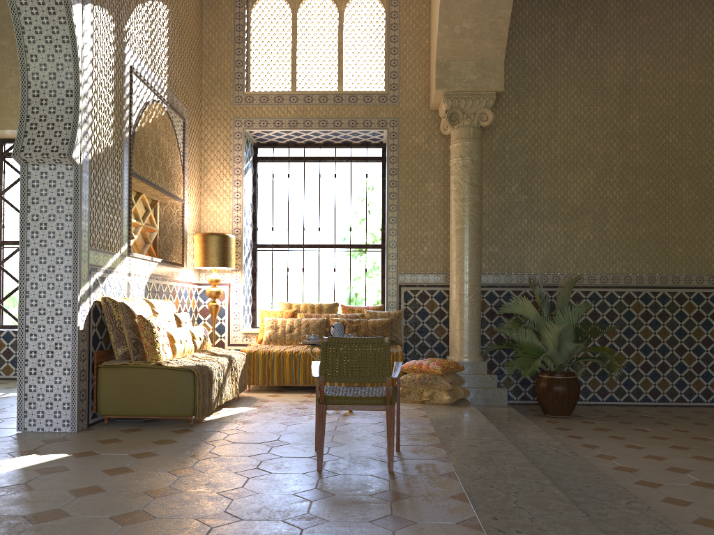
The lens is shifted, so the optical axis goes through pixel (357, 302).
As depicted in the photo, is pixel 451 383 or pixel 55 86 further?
pixel 451 383

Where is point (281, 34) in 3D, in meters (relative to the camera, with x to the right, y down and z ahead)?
(-1.52, -5.39, 12.43)

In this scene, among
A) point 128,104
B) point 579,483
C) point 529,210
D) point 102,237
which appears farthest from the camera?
point 529,210

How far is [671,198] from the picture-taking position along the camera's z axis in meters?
11.9

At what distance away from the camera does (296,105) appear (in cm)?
1213

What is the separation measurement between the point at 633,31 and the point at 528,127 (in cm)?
273

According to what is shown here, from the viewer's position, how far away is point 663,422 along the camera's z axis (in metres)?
10.2

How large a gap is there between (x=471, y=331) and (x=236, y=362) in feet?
13.9

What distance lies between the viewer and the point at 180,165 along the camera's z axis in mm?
10865

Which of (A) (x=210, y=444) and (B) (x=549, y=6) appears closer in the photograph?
(A) (x=210, y=444)

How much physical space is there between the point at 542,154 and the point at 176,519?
33.2 ft

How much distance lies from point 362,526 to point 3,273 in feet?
38.5

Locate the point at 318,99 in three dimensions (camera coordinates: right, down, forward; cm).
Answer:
(-76, -397, 1211)

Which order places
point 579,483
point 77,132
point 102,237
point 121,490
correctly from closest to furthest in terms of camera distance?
point 121,490 < point 579,483 < point 77,132 < point 102,237

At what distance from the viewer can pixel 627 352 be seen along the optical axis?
11884 mm

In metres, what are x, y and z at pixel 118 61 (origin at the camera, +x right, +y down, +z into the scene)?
(-3.19, -3.22, 8.26)

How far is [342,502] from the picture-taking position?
4646mm

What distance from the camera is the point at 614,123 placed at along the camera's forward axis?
39.2 feet

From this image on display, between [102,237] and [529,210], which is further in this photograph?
[529,210]

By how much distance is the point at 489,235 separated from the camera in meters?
12.0

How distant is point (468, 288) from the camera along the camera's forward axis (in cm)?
1106

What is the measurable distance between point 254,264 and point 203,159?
238 centimetres

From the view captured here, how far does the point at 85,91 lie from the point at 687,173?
1061cm
